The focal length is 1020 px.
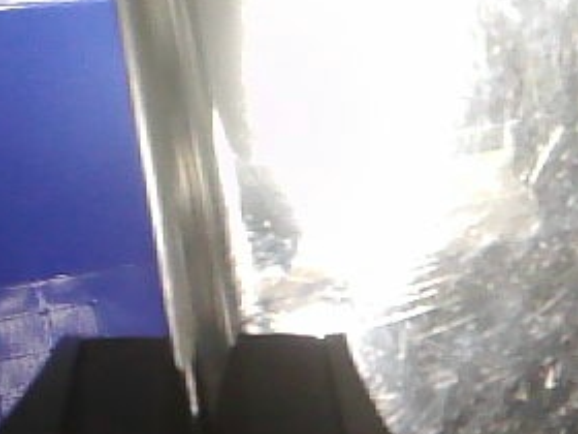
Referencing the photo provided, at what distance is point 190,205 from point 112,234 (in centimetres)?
41.8

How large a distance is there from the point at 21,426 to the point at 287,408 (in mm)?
25

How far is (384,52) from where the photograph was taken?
0.186 metres

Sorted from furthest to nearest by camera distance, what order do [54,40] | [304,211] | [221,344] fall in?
1. [54,40]
2. [304,211]
3. [221,344]

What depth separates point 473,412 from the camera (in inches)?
7.67

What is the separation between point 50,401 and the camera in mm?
101

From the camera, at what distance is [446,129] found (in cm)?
19.1

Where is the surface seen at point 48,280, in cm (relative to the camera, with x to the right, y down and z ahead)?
(-13.4, 3.6, 56.6)

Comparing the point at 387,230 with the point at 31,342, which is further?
the point at 31,342

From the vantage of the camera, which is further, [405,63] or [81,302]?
[81,302]

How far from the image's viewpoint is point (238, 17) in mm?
172

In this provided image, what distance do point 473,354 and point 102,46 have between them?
1.220 feet

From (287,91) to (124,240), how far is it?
40.6 centimetres

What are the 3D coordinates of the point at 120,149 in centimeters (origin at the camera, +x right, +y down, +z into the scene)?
(-9.1, -3.6, 54.8)

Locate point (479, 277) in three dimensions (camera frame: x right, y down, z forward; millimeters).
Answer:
(34, 11, 193)

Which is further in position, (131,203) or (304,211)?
(131,203)

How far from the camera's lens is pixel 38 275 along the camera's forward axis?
0.565 metres

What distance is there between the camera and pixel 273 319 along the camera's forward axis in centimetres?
18.3

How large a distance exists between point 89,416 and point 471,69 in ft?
0.377

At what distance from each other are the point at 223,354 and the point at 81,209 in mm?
452

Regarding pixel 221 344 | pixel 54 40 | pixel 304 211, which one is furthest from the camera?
pixel 54 40

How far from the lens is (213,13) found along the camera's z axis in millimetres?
170

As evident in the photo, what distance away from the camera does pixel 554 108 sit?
0.631 ft
